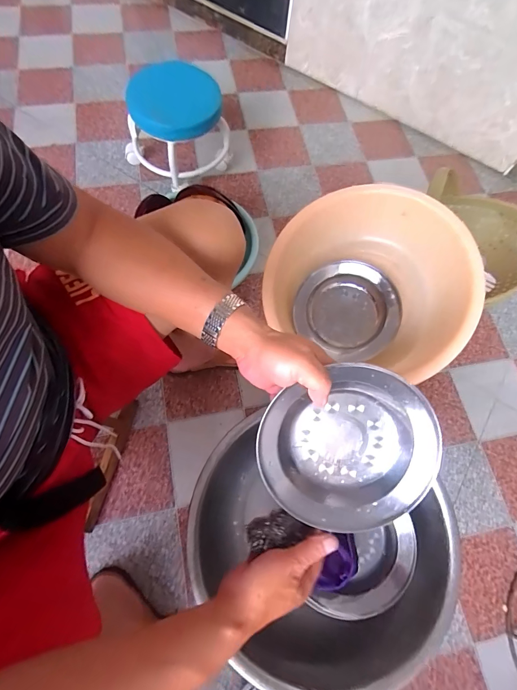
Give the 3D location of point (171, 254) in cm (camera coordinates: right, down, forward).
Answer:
(-10.0, -10.3, 38.5)

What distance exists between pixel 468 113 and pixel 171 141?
2.990ft

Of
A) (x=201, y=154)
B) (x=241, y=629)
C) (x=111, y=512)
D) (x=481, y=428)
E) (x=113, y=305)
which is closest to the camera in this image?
(x=241, y=629)

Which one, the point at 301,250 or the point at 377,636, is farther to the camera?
the point at 301,250

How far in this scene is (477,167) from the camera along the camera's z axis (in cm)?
115.7

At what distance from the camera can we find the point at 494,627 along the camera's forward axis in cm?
71.2

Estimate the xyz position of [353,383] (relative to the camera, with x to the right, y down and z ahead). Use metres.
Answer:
(0.102, 0.042, 0.367)

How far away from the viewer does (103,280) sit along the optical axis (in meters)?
0.374

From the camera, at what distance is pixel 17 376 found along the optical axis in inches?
12.00

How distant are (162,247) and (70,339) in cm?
18.5

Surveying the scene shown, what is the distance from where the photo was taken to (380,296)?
0.638 metres

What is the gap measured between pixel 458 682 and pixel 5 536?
88.5cm

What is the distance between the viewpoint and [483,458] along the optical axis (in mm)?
835

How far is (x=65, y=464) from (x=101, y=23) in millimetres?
1724

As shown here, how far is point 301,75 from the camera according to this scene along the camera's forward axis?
125.0 centimetres

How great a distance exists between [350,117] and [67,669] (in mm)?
1605

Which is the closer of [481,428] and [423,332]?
[423,332]

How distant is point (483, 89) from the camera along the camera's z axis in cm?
99.7

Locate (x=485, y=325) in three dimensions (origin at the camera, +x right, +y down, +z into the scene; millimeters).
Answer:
(629, -53, 954)

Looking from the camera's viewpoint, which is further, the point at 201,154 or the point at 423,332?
the point at 201,154

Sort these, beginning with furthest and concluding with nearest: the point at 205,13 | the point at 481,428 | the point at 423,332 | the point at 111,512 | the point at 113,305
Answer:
the point at 205,13 > the point at 481,428 > the point at 111,512 > the point at 423,332 > the point at 113,305

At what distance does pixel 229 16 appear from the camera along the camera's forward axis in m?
1.288

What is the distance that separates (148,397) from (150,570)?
14.51 inches
